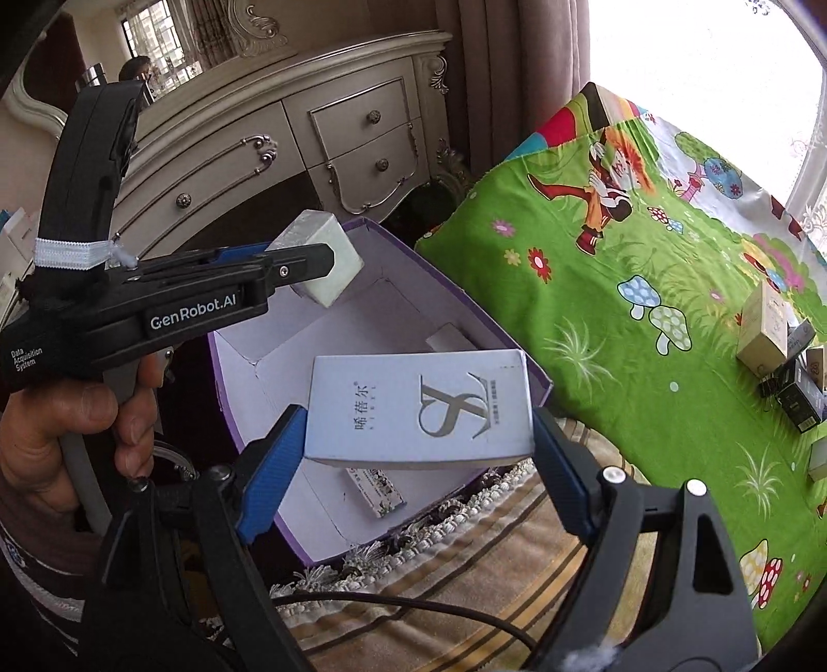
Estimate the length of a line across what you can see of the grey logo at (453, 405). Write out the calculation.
True size: about 2.4 cm
Edge pixels: (420, 405), (489, 405)
Size in pixels = 489 - 420 = 69 px
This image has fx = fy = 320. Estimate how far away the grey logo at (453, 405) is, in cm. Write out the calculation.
Depth = focal length * true size / size in pixels = 320 * 2.4 / 69 = 11.1 cm
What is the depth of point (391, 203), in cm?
67.9
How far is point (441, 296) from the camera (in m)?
0.33
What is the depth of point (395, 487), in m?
0.29
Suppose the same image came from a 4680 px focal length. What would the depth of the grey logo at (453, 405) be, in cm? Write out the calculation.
Depth = focal length * true size / size in pixels = 4680 * 2.4 / 69 = 162.8 cm
